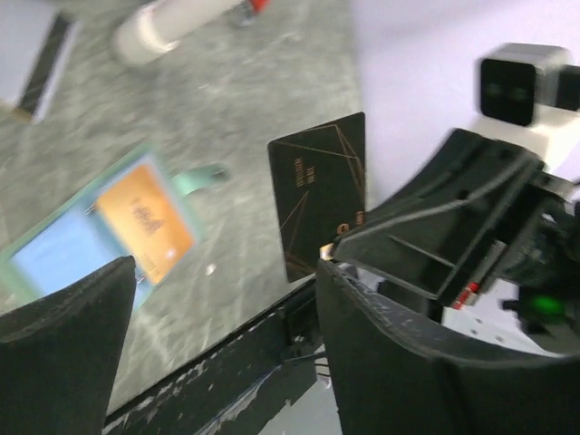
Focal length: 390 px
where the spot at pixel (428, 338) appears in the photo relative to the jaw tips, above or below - Below
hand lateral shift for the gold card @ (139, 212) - Left 8 cm
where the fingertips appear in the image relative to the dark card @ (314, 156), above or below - Below
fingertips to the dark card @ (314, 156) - 8 cm
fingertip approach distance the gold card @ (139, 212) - 12 cm
